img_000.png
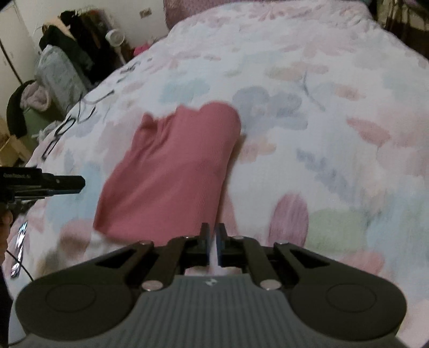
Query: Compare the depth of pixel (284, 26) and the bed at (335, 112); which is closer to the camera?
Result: The bed at (335, 112)
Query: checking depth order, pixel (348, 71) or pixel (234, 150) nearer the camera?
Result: Pixel (234, 150)
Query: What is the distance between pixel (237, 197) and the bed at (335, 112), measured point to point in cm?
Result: 25.9 cm
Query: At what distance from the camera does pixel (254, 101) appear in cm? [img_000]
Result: 38.8 cm
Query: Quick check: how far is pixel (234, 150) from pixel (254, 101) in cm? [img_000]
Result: 15.3 cm
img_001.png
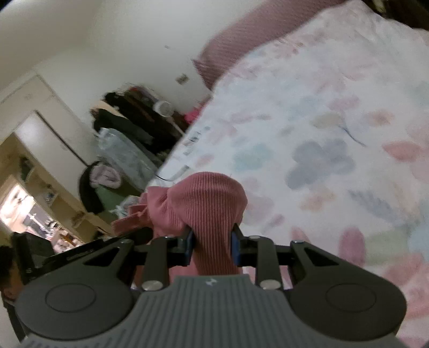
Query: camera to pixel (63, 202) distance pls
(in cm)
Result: 245.0 cm
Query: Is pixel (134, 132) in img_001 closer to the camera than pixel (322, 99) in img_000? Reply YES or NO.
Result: NO
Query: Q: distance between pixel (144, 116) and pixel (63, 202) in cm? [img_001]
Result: 181.3 cm
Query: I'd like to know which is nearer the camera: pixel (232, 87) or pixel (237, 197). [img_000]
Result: Pixel (237, 197)
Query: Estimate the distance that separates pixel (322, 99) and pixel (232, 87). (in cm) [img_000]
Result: 21.6 cm
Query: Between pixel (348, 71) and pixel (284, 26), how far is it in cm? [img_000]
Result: 69.1 cm
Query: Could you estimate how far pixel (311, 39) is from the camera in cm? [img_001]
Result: 107.2 cm
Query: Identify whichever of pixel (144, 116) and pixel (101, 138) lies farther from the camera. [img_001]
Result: Pixel (144, 116)
